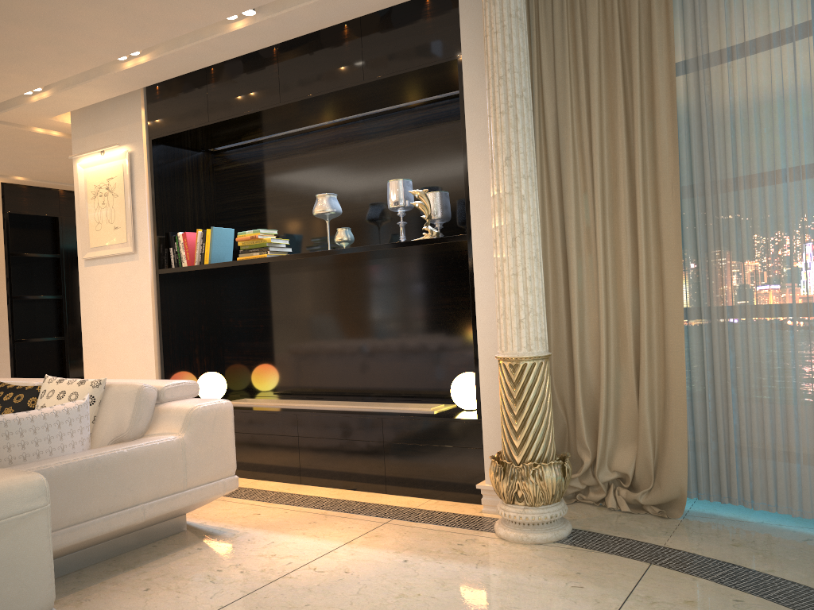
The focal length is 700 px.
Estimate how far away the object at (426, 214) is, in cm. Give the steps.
Opposite edges: (423, 188), (427, 238)
Actual size ≈ 28.0 cm
Apparent size = √((427 - 423)² + (238 - 188)²) = 50 px
Distance = focal length × actual size / apparent size = 700 × 28.0 / 50 = 392.0 cm
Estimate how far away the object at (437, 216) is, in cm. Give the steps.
Opposite edges: (435, 191), (441, 237)
Actual size ≈ 27.4 cm
Apparent size = √((441 - 435)² + (237 - 191)²) = 46 px
Distance = focal length × actual size / apparent size = 700 × 27.4 / 46 = 417.0 cm
